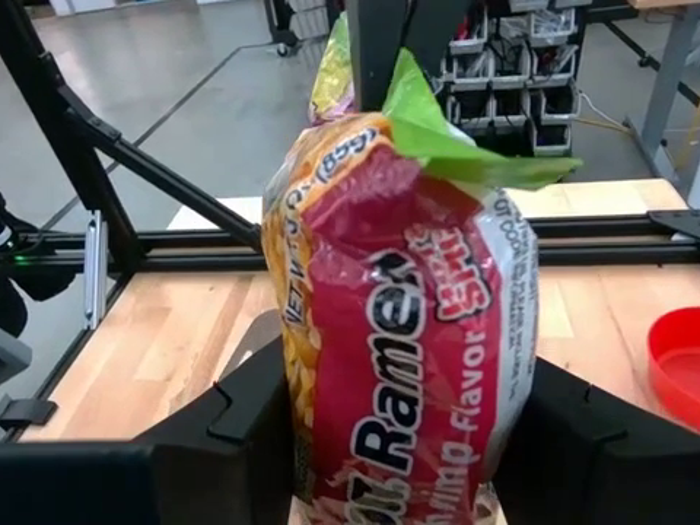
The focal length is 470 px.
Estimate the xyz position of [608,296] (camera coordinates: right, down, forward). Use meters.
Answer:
(0.283, 0.038, 0.521)

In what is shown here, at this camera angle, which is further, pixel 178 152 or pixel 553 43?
pixel 178 152

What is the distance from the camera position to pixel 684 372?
17.14 inches

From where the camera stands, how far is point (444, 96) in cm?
204.9

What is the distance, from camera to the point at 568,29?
6.016ft

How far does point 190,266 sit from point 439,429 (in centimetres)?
62.7

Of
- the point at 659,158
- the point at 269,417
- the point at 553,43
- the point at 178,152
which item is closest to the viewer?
the point at 269,417

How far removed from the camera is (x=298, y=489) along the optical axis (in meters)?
0.08

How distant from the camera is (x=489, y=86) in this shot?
6.512 ft

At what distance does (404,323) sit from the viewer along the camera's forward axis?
6.5 cm

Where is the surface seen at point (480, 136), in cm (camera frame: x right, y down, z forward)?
(58.4, -56.5, 213.5)

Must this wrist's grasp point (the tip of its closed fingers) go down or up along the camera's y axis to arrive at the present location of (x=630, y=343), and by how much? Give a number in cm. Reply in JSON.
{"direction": "down", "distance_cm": 6.1}

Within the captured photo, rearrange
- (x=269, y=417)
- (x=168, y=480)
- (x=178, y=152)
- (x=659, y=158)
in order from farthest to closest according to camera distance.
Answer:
1. (x=178, y=152)
2. (x=659, y=158)
3. (x=269, y=417)
4. (x=168, y=480)

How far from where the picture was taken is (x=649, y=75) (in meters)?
3.01

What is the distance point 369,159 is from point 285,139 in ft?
9.50

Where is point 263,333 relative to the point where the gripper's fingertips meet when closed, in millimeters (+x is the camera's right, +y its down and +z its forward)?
(-91, 49, 341)

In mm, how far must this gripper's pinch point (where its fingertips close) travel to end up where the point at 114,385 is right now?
497

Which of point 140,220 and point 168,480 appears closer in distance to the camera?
point 168,480

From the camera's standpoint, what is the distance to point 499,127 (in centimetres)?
210.1

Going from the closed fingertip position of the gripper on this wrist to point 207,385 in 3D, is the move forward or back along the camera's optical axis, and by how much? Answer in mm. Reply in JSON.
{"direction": "forward", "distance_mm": 386}

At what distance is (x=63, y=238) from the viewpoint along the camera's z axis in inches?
28.53

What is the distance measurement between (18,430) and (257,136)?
2.64 metres

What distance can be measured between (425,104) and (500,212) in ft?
0.07

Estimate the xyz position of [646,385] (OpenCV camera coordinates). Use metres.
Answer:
(0.270, 0.113, 0.434)

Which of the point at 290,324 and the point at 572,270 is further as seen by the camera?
the point at 572,270

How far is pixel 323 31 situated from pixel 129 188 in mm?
1417

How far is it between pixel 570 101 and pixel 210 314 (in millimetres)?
1946
